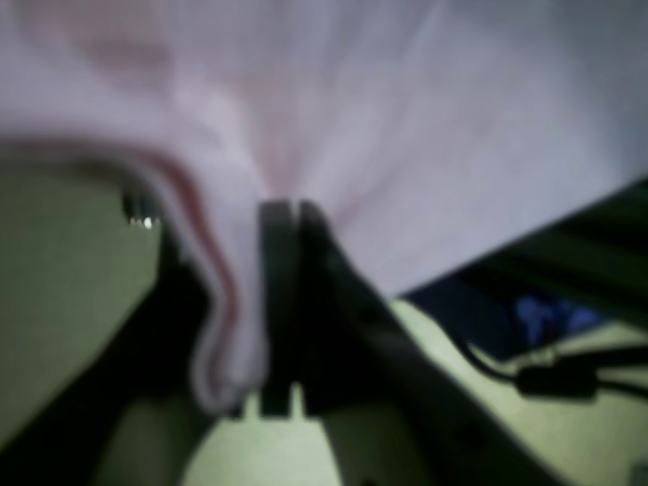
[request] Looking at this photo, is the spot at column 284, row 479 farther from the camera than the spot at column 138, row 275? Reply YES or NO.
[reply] YES
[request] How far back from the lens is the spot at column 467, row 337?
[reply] 32.4 centimeters
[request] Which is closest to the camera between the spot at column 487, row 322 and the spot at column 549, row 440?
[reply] The spot at column 487, row 322
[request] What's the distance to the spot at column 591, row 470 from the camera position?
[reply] 158.7 centimeters
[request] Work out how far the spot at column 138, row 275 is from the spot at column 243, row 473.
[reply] 50.2 centimeters
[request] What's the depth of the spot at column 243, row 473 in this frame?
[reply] 105.5 centimeters
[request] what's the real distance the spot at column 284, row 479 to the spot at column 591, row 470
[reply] 104.2 centimeters
